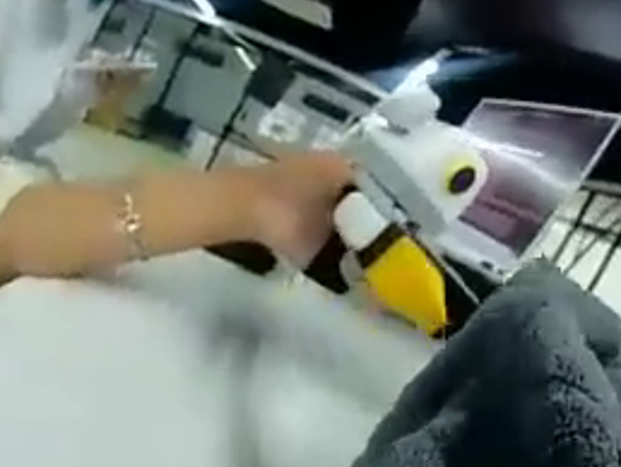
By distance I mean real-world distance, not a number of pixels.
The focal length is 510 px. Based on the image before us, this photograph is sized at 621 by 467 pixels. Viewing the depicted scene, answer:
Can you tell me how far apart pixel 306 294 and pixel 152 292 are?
236 millimetres

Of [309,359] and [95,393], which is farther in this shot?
[309,359]

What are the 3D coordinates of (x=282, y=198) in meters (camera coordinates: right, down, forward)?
(-0.018, -0.023, 0.338)

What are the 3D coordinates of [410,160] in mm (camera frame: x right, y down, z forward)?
(62, -48, 315)

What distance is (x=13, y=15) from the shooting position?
24.48 inches

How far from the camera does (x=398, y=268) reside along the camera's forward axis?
22.5cm

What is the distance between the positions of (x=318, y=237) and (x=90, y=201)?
155 mm

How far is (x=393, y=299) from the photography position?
8.53 inches

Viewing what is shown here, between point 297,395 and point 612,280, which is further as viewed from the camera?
point 612,280

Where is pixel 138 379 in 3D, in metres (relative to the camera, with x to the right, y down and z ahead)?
(-0.089, 0.072, 0.243)

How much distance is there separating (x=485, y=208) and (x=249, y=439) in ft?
1.701

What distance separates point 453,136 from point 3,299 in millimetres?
291

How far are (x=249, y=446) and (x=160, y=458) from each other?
54 millimetres

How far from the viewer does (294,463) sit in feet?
0.776

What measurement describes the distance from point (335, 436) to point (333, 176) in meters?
0.161

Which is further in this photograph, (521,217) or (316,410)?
(521,217)

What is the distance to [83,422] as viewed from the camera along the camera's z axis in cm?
18.8

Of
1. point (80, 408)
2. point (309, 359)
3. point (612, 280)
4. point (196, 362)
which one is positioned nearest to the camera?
point (80, 408)

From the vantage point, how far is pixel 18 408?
0.575ft

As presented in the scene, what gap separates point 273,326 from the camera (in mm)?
420

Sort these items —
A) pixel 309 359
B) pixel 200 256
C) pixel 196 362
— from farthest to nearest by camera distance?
pixel 200 256
pixel 309 359
pixel 196 362

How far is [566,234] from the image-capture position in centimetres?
533.1

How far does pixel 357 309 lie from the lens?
2.015 ft
